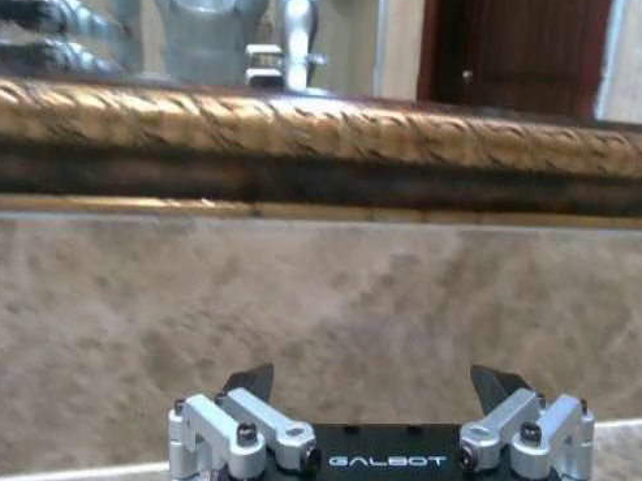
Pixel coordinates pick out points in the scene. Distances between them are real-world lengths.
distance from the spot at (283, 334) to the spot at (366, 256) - 6.4 cm
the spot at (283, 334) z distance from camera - 26.9 cm
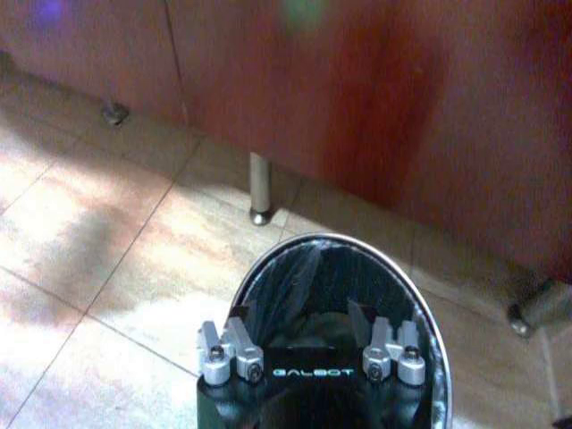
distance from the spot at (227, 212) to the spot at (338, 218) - 26.6 cm
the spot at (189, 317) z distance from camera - 55.7 cm
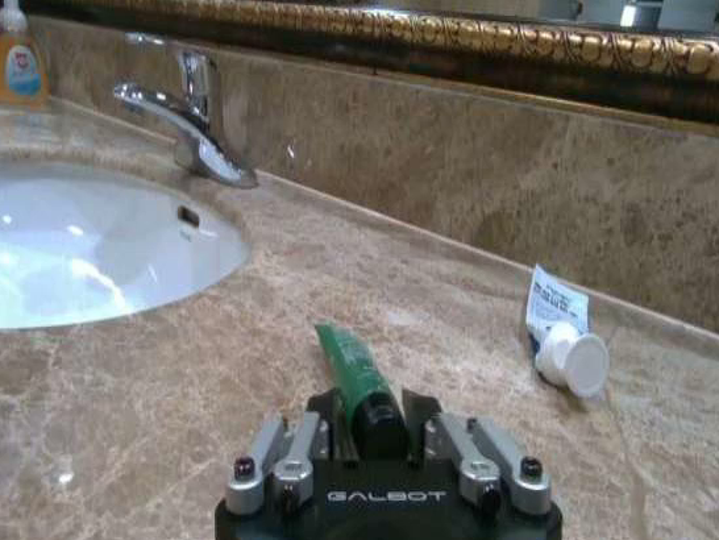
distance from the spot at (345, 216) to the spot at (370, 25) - 16.9 cm
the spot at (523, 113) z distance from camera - 42.9 cm
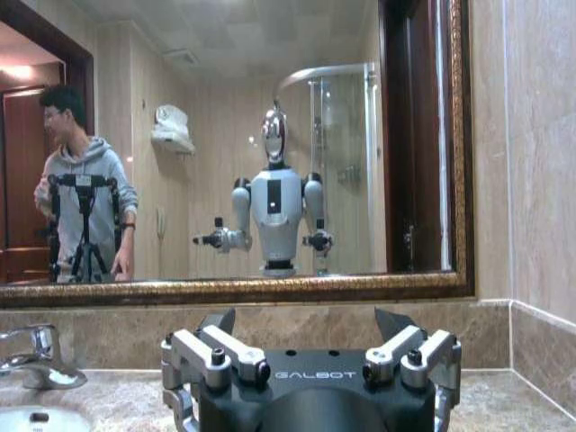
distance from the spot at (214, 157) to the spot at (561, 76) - 226.3 cm
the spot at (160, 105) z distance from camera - 210.6 cm
